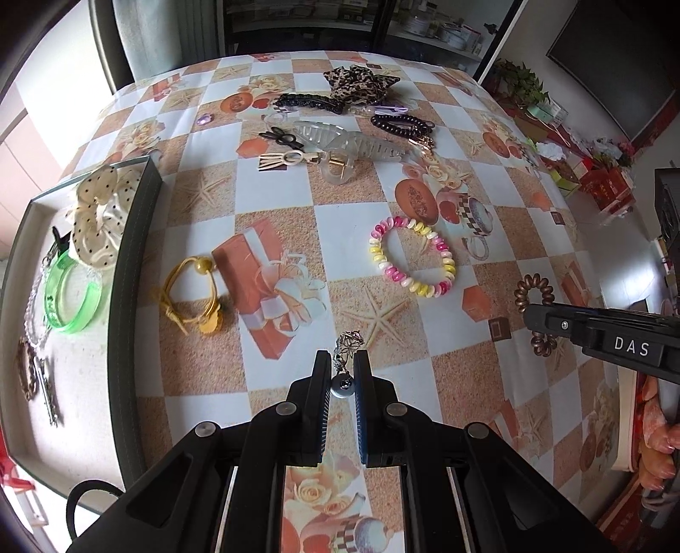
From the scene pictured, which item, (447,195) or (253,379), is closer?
(253,379)

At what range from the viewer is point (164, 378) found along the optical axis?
0.466 feet

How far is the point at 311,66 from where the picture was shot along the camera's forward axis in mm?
294

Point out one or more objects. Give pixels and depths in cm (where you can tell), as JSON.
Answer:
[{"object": "pink-and-yellow spiral bracelet", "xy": [412, 255]}, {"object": "black beaded clip", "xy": [310, 101], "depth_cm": 24.2}, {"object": "yellow hair tie", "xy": [191, 293]}, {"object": "dark-rimmed jewelry tray", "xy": [131, 238], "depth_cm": 14.5}, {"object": "chair", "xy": [148, 38]}, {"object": "grey bead", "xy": [343, 387], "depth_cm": 11.7}]

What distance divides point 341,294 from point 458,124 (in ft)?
0.99

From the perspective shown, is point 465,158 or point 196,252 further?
point 465,158

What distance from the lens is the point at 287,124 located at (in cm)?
23.4

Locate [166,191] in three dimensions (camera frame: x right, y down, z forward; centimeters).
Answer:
(-16.1, -9.0, 18.7)

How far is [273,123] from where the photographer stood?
23.1 centimetres

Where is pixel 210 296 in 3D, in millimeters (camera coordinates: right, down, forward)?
(-92, 4, 166)

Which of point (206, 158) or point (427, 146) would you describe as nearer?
point (206, 158)

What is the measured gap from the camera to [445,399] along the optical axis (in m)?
0.17

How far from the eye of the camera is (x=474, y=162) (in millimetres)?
260

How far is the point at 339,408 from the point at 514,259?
0.21 m

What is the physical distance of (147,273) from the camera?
162 mm

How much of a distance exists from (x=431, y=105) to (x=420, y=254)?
0.26m

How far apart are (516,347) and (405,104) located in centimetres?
32.1

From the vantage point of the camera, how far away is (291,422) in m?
0.07
